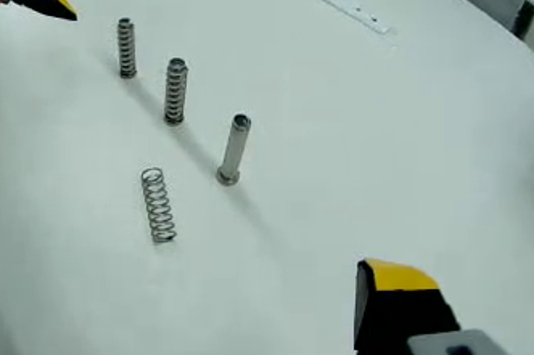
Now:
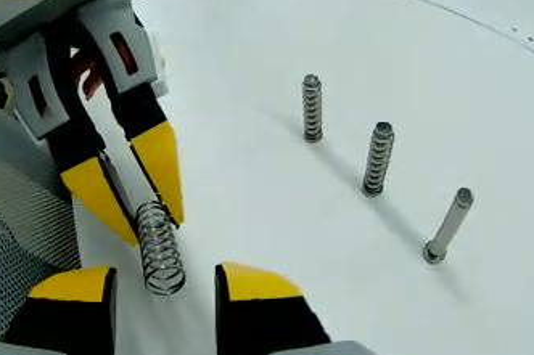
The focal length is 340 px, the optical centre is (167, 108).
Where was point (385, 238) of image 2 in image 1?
[180, 161]
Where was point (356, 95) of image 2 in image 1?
[176, 44]
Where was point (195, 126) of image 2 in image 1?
[28, 62]
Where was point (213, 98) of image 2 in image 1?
[48, 39]
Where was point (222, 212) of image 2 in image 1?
[41, 133]
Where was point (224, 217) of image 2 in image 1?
[42, 137]
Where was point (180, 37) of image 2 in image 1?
out of view
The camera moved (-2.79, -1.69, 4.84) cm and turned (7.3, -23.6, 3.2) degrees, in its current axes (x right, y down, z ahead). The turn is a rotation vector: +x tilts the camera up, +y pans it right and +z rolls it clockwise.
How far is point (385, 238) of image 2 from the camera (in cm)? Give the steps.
Match in image 1: (180, 161)
Lens distortion: too large to triangulate
Depth by eye ≈ 17.7 cm
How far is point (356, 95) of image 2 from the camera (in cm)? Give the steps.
Match in image 1: (176, 44)
Lens distortion: too large to triangulate
Depth by eye ≈ 29.8 cm
